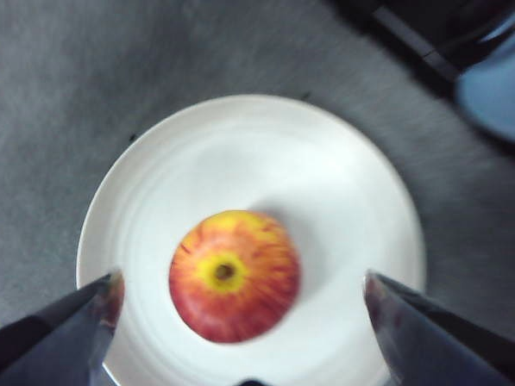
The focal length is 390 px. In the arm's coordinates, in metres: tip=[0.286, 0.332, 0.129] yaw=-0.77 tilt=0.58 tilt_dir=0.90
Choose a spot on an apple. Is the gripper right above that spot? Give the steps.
Apple: at (234, 280)
Where the gripper would land: (251, 282)
Gap right in the picture ≈ -0.008 m
Gap up in the picture ≈ 0.001 m
Picture right, in the arm's axes = (cos(yaw), sin(yaw)) = (cos(-0.77), sin(-0.77)) = (0.718, -0.696)
Picture up, in the arm's axes = (-sin(yaw), cos(yaw)) = (0.696, 0.718)
Move = gap right · picture right + gap up · picture up = -0.008 · (0.718, -0.696) + 0.001 · (0.696, 0.718) = (-0.005, 0.006) m
Goal = tip + move = (0.286, 0.332) + (-0.005, 0.006) = (0.281, 0.338) m
Length of the move = √((-0.005)² + 0.006²) = 0.008 m
Lined up (within 0.02 m)? 0.008 < 0.02, so yes
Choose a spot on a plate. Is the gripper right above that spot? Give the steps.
Plate: at (279, 157)
Where the gripper would land: (251, 282)
Gap right in the picture ≈ 0.015 m
Gap up in the picture ≈ 0.080 m
Picture right, in the arm's axes = (cos(yaw), sin(yaw)) = (cos(-0.77), sin(-0.77)) = (0.718, -0.696)
Picture up, in the arm's axes = (-sin(yaw), cos(yaw)) = (0.696, 0.718)
Move = gap right · picture right + gap up · picture up = 0.015 · (0.718, -0.696) + 0.080 · (0.696, 0.718) = (0.066, 0.047) m
Goal = tip + move = (0.286, 0.332) + (0.066, 0.047) = (0.352, 0.379) m
Length of the move = √(0.066² + 0.047²) = 0.081 m
Lined up (within 0.02 m)? 0.081 ≥ 0.02, so no
